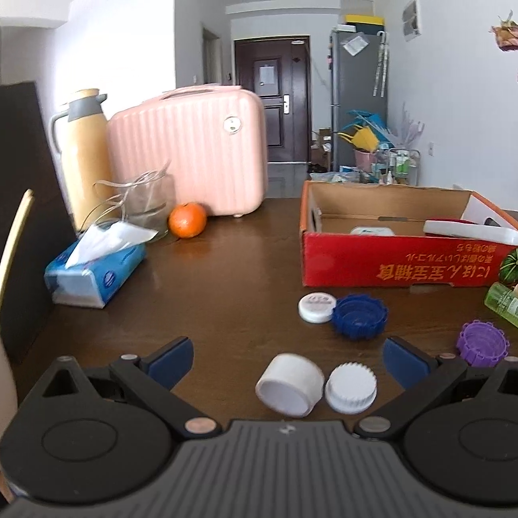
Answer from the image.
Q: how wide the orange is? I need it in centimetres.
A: 6.6 cm.
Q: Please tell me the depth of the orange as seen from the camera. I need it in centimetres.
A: 46.0 cm.
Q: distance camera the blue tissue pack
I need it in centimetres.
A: 29.7 cm.
